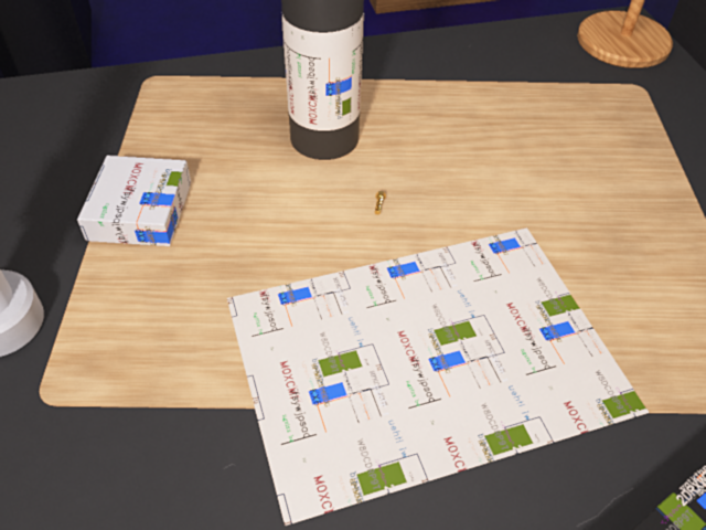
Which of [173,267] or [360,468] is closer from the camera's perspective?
[360,468]

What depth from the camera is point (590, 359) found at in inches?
22.74

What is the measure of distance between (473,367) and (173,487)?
0.253 metres

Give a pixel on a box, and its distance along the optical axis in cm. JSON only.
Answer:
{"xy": [136, 201], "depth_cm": 64.6}

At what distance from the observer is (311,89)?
66.8 centimetres

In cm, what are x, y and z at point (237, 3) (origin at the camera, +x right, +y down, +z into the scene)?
(-37.8, -85.6, 225.9)

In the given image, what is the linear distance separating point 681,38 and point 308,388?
79.6 cm

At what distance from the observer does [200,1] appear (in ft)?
7.424

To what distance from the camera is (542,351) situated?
22.89 inches

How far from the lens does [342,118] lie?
2.293 feet

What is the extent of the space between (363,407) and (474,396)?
3.55 inches

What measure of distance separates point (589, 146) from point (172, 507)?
1.841 feet

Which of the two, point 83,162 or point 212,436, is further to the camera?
point 83,162

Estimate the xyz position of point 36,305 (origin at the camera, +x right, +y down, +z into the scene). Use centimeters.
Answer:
(-26.5, 3.4, 57.7)

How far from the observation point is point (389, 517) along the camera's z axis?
0.489 m

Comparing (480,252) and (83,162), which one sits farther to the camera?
(83,162)

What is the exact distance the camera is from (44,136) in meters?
0.751

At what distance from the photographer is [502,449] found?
1.716 feet
